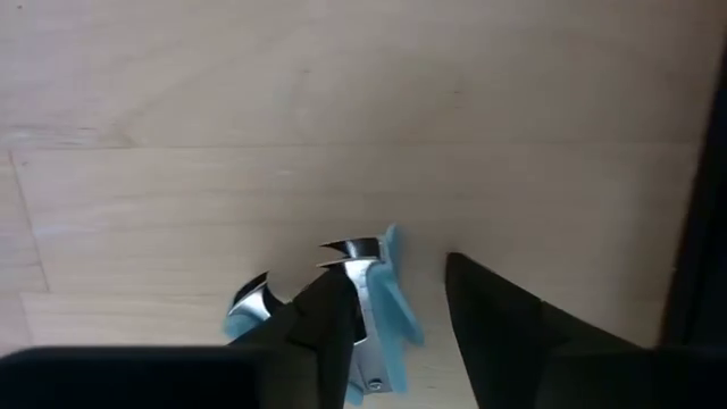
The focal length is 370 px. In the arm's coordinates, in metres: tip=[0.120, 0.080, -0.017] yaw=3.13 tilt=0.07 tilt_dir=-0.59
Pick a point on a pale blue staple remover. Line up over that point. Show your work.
Pale blue staple remover: at (381, 312)
Going straight down, the gripper lands at: (400, 270)
Error right in the image ≈ -0.006 m
Error up in the image ≈ -0.010 m
Image right, in the arm's axes = (cos(yaw), sin(yaw)) = (cos(3.13), sin(3.13)) = (-1.000, 0.012)
Image up, in the arm's axes = (-sin(yaw), cos(yaw)) = (-0.012, -1.000)
Move = error right * image right + error up * image up = -0.006 * (-1.000, 0.012) + (-0.010) * (-0.012, -1.000) = (0.006, 0.010) m
Goal = tip + move = (0.120, 0.080) + (0.006, 0.010) = (0.126, 0.090) m
Distance to move = sqrt(0.006^2 + 0.010^2) = 0.012 m
Lined up to begin with (within 0.02 m)? 0.012 < 0.02, so yes
